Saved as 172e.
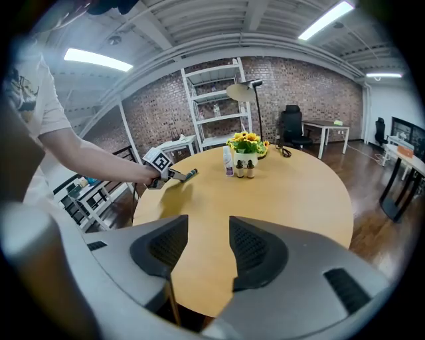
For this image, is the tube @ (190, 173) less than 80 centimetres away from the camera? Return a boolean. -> True
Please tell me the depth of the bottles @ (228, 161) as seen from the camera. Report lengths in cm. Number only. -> 43.2
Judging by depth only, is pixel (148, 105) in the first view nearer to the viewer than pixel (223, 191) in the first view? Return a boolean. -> False
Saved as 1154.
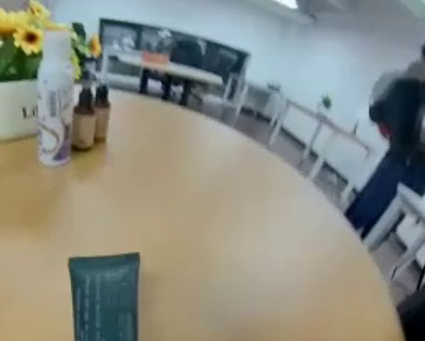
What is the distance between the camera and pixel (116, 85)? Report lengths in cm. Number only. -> 503.9
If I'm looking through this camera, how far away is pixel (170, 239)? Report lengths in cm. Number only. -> 21.9
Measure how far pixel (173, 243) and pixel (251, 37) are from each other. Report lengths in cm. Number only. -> 642.0
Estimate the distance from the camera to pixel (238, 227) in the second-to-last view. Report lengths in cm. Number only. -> 8.0
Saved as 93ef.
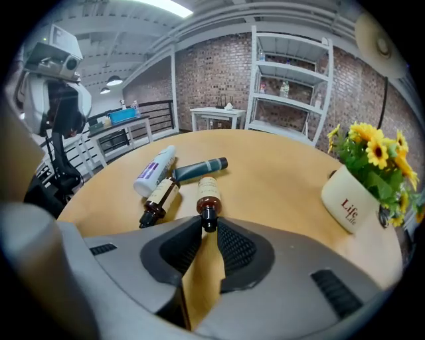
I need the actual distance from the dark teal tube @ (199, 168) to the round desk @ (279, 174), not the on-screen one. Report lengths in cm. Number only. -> 18.2
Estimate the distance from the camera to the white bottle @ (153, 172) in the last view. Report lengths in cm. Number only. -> 14.6
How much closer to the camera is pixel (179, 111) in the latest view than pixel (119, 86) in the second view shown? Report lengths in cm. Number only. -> 220.8
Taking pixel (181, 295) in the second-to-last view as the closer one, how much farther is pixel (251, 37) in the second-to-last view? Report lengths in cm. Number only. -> 563.9
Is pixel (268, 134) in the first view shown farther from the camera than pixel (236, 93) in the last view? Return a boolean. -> True
